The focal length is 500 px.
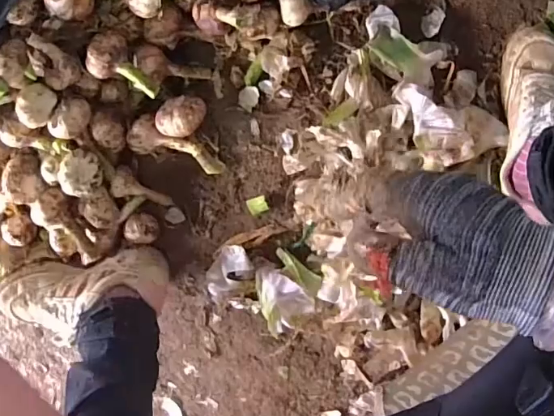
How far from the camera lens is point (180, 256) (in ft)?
2.251

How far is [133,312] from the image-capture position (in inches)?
22.33

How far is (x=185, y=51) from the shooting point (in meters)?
0.596

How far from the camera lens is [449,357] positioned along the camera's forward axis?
1.479 ft

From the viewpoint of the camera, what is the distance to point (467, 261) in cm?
21.8

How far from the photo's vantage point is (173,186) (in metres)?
0.656

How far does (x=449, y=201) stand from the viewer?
0.761 feet

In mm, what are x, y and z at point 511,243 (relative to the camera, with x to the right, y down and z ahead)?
(108, 17, 215)

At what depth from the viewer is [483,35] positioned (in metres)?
0.541

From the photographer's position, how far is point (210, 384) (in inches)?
28.53

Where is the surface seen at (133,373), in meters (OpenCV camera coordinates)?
(-0.159, 0.183, 0.517)
